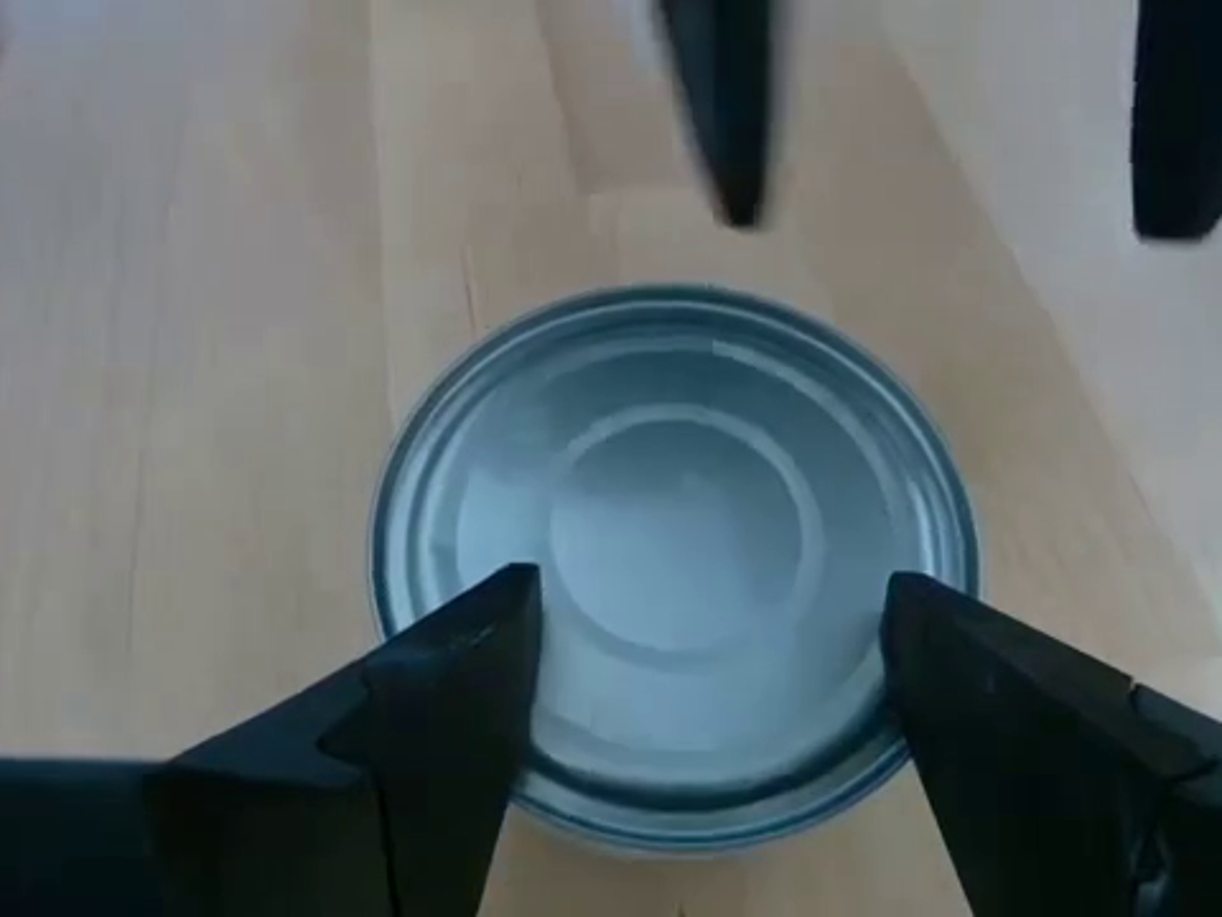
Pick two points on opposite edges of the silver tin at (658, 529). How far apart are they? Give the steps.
Physical size ~ 8.3 cm
Opposite edges: (504, 329), (865, 796)
Apparent size = sqrt((865 - 504)**2 + (796 - 329)**2) = 590 px
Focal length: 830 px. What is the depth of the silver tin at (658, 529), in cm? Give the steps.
Distance from the camera = focal length * physical size / apparent size = 830 * 8.3 / 590 = 11.7 cm
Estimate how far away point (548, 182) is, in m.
0.187
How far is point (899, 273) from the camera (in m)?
0.177
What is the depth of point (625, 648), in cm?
11.2
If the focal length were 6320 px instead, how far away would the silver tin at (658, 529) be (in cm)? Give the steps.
Distance from the camera = focal length * physical size / apparent size = 6320 * 8.3 / 590 = 88.9 cm
